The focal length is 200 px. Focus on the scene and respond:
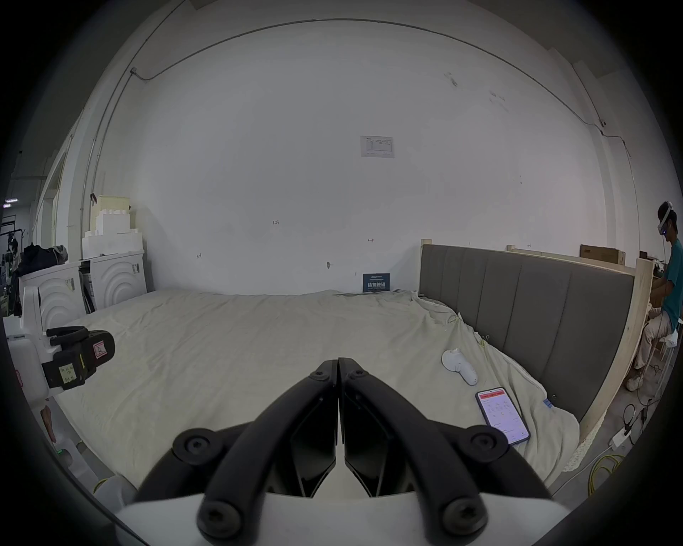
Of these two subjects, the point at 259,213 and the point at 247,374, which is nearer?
the point at 247,374

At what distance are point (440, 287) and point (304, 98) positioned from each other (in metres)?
1.528

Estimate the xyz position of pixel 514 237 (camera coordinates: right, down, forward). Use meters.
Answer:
(1.405, -0.296, 1.242)

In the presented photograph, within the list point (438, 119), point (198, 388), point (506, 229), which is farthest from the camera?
point (506, 229)

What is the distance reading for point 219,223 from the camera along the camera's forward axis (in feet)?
4.024

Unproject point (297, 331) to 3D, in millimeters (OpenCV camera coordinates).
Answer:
(-162, 212, 703)

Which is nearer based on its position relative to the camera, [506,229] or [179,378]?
[179,378]

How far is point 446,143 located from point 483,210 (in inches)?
22.21

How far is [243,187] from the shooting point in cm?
119.0

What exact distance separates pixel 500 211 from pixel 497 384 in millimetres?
1429

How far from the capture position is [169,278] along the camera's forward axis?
1.287m

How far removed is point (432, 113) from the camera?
108.4 cm

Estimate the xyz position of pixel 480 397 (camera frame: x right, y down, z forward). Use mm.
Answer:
(306, 275, 322)

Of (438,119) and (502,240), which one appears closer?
(438,119)

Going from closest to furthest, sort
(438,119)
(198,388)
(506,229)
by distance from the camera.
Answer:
(198,388) → (438,119) → (506,229)

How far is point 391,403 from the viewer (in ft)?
0.204

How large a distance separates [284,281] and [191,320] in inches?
25.63

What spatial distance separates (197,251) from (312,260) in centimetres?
89.8

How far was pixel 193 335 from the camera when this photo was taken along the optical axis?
1.976 feet

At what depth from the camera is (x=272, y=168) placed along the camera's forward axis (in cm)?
117.2

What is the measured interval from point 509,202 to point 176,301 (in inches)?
97.35

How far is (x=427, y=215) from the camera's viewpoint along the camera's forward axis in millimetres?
1223

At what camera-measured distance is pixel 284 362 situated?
0.516 m
